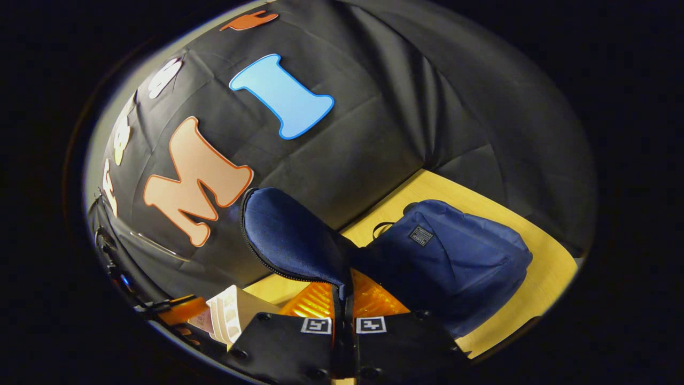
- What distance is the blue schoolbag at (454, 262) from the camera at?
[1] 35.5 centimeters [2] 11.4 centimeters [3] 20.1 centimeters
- 3
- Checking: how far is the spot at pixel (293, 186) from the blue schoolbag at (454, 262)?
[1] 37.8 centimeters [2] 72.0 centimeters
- 1
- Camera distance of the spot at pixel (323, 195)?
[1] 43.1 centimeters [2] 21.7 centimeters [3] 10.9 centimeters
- 1
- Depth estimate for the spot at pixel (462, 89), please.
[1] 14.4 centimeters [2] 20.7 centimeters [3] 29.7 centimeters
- 3
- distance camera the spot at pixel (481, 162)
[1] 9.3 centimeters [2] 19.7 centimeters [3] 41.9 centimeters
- 3
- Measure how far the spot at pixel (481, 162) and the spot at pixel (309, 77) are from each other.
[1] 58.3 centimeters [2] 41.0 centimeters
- 1
